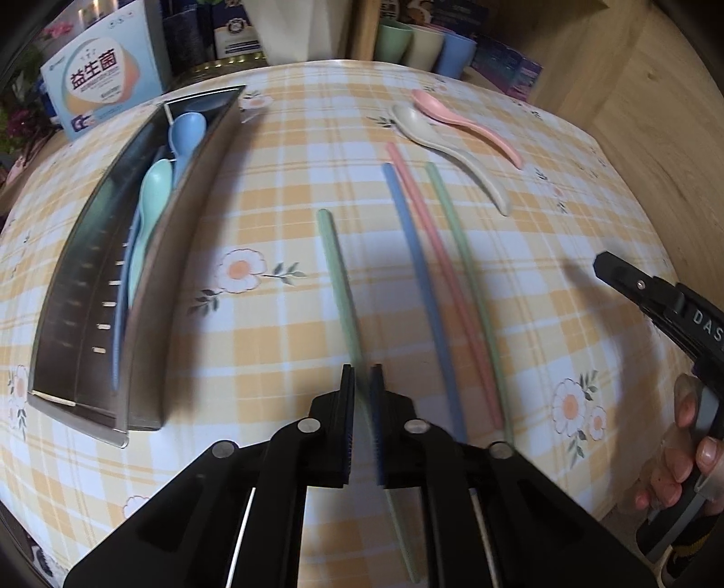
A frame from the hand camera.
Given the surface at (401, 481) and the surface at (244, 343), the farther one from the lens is the surface at (244, 343).
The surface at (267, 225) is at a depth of 16.5cm.
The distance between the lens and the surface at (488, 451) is 6.2cm.
